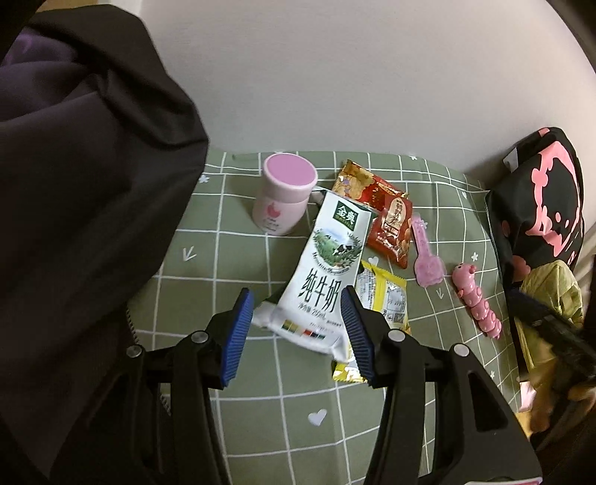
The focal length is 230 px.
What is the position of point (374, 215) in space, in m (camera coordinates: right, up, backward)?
(0.086, 0.025, -0.236)

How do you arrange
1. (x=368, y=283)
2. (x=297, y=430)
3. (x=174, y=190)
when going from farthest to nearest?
(x=368, y=283)
(x=174, y=190)
(x=297, y=430)

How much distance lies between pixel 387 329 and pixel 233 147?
0.869 ft

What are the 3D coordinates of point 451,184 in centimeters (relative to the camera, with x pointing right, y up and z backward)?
(23.6, 8.3, -28.0)

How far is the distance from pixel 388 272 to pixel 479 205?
22.9 centimetres

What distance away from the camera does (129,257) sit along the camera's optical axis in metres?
0.140

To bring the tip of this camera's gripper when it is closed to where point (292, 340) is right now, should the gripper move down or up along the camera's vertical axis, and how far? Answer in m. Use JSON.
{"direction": "down", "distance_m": 0.037}

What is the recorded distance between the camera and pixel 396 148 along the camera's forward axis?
27.3 cm

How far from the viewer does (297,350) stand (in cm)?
16.9

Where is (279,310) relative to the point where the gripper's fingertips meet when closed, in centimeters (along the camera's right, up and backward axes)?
(-1.1, -1.5, -2.6)

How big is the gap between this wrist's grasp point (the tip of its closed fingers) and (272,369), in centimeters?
7.1

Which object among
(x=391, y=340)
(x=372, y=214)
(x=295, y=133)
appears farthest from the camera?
(x=295, y=133)

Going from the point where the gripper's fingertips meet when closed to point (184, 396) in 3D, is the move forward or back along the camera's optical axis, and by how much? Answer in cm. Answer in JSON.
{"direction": "back", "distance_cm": 8.3}

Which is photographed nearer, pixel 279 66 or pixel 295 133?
pixel 279 66

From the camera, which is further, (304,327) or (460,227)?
(460,227)

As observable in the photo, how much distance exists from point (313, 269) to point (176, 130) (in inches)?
6.29

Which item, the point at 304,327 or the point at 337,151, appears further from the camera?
the point at 337,151

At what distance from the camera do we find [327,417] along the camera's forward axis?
0.459ft

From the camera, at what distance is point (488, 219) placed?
259mm

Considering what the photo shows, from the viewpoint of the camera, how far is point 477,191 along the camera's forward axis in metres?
0.294

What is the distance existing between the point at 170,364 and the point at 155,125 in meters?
0.166

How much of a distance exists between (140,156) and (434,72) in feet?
1.032

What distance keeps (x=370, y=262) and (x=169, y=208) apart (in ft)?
0.685

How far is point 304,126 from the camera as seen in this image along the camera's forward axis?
0.816 ft

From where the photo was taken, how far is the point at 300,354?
0.167 m

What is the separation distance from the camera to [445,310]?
0.758 ft

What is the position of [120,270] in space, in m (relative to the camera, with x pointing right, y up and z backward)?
(-0.128, -0.023, -0.132)
